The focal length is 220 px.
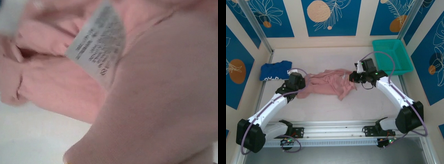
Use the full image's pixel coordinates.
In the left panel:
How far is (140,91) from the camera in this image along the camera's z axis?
0.089m

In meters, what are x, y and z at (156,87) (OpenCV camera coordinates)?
(0.020, 0.002, 0.092)

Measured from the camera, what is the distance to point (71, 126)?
0.347 m

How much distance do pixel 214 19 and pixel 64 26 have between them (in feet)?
0.637

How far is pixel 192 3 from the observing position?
23.4 cm

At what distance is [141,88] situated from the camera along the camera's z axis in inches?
3.59

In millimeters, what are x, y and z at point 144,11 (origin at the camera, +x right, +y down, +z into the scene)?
(40, -77, 244)

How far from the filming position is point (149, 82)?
9.4 centimetres

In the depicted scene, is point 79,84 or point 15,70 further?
point 15,70

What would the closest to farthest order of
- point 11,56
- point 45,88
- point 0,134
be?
point 45,88 < point 11,56 < point 0,134

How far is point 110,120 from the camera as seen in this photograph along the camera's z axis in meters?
0.079

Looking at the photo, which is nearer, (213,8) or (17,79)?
(213,8)

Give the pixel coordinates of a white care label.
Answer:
(97, 43)

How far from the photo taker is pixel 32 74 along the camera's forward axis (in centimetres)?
35.2

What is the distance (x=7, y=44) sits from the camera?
14.76 inches

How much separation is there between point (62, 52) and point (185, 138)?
0.266m

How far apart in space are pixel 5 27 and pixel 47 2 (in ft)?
0.504
